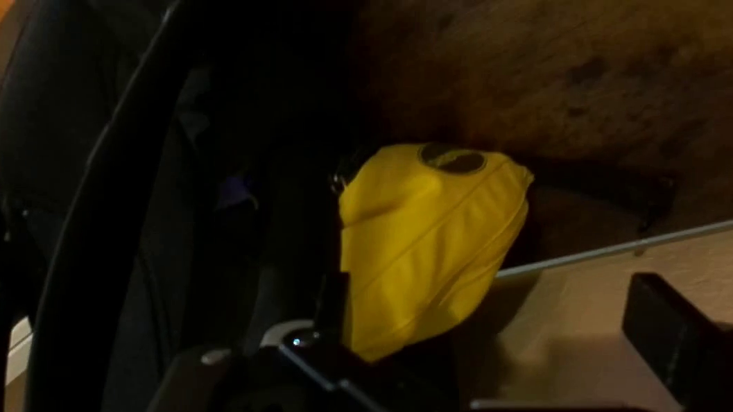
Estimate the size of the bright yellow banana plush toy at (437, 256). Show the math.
Physical size ≈ 10.1 cm
Endpoints: (434, 143), (440, 332)
Apparent size = √((440 − 434)² + (332 − 143)²) = 189 px
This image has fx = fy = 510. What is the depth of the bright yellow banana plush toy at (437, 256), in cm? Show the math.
Depth = focal length × physical size / apparent size = 510 × 10.1 / 189 = 27.3 cm
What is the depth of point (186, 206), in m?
0.29
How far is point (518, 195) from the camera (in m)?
0.27
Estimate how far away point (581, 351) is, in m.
0.34
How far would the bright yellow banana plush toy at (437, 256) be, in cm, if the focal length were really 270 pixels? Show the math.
Depth = focal length × physical size / apparent size = 270 × 10.1 / 189 = 14.4 cm
